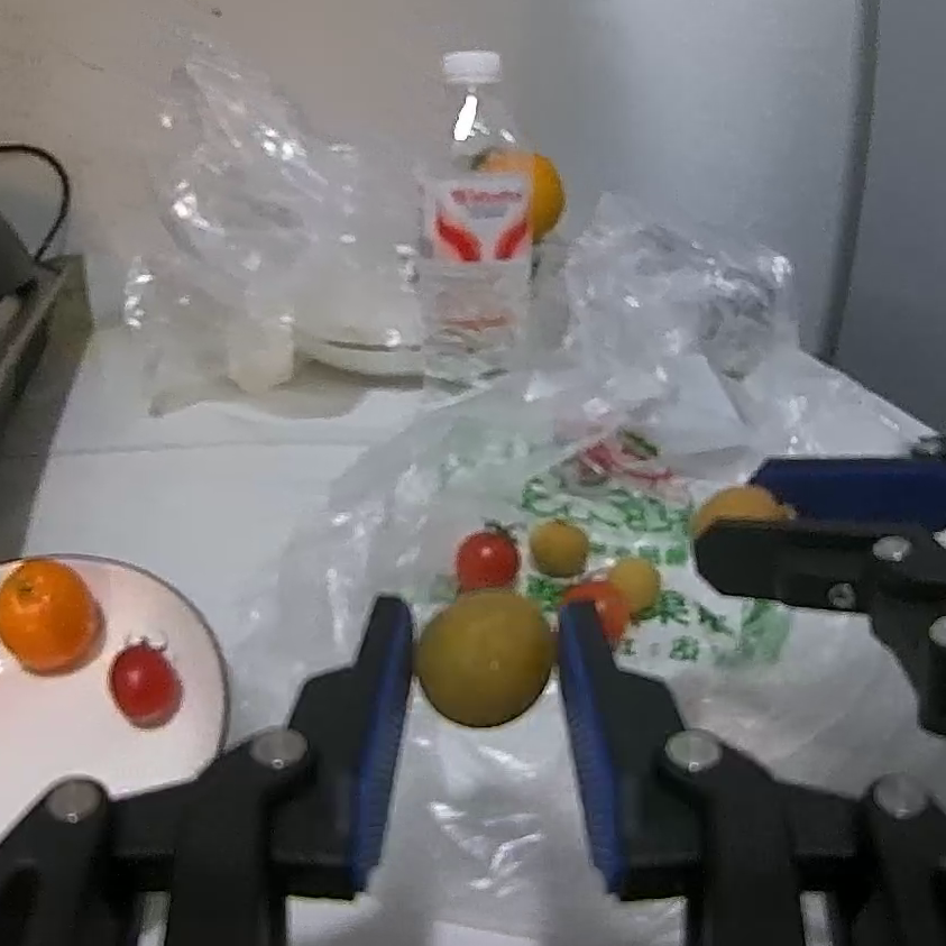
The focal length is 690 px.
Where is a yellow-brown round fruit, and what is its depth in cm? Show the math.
Pixel: (483, 649)
Endpoints: (435, 708), (536, 607)
Apparent size = sqrt((536 - 435)^2 + (708 - 607)^2) = 143 px
True size ≈ 2.5 cm
Depth = focal length * true size / apparent size = 690 * 2.5 / 143 = 12.1 cm
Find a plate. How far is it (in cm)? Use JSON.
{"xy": [27, 735], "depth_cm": 19.8}
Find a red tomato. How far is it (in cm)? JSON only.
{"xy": [146, 685], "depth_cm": 20.5}
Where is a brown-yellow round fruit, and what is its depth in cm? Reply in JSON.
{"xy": [744, 502], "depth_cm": 15.2}
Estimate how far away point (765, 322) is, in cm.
36.3
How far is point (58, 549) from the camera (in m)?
0.306
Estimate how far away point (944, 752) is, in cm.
20.7
